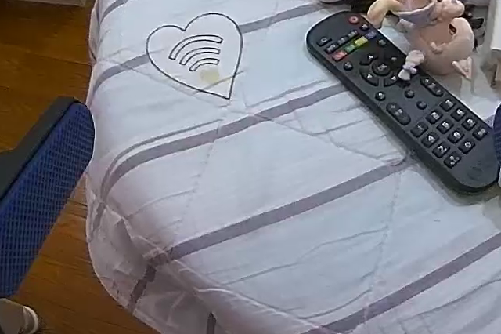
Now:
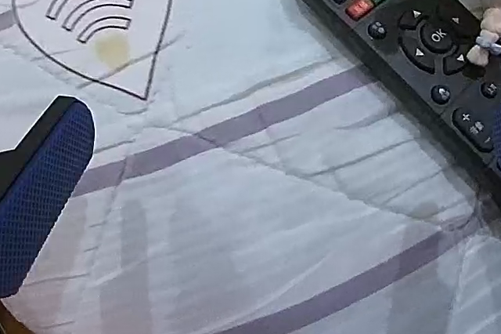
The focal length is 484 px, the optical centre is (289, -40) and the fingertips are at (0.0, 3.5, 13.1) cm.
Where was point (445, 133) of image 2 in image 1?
[384, 116]
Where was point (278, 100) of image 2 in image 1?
[299, 98]
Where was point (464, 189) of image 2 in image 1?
[398, 146]
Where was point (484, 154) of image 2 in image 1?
[403, 126]
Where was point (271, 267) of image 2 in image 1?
[291, 180]
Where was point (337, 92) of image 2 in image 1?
[330, 95]
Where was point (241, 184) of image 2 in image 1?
[279, 139]
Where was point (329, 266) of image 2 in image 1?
[321, 180]
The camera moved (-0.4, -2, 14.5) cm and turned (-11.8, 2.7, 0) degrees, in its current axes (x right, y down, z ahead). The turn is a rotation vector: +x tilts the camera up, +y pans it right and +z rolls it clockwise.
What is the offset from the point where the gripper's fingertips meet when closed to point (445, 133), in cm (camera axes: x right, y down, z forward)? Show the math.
In image 1: (384, 116)
Lens distortion: large, but it mostly cancels out here
With the camera's turn undone = (384, 116) rotated by (11.8, -2.7, 0) degrees = (357, 11)
Parallax in y = 11 − 133 = -122 px
Pixels from centre = 11 − (-40) = 51 px
Depth = (focal length × move down − pixels from centre × move ahead) ÷ parallax = (484 × (-2) − 51 × 14.5) ÷ (-122) = (-968 − 739.5) ÷ (-122) = -1707.5 ÷ (-122) = 14.0 cm
Right of the camera ≈ 4.9 cm
Down from the camera ≈ 5.5 cm
Offset = (right, down, depth) − fingertips = (4.9, 5.5, 14.0) − (0.0, 3.5, 13.1) = (4.9, 2.0, 0.9) cm
Between the fingers? no
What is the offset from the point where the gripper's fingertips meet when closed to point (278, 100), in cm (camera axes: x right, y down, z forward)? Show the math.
In image 1: (299, 98)
Lens distortion: small
With the camera's turn undone = (299, 98) rotated by (11.8, -2.7, 0) degrees = (276, -5)
Parallax in y = -5 − 100 = -105 px
Pixels from centre = -5 − (-40) = 35 px
Depth = (focal length × move down − pixels from centre × move ahead) ÷ parallax = (484 × (-2) − 35 × 14.5) ÷ (-105) = (-968 − 507.5) ÷ (-105) = -1475.5 ÷ (-105) = 14.1 cm
Right of the camera = (x − centre x) × depth ÷ focal length = (278 − 289) × 14.1 ÷ 484 = -0.3 cm
Down from the camera = (y − centre y) × depth ÷ focal length = (100 − (-40)) × 14.1 ÷ 484 = 4.1 cm
Offset = (right, down, depth) − fingertips = (-0.3, 4.1, 14.1) − (0.0, 3.5, 13.1) = (-0.3, 0.6, 1.0) cm
Between the fingers? maybe
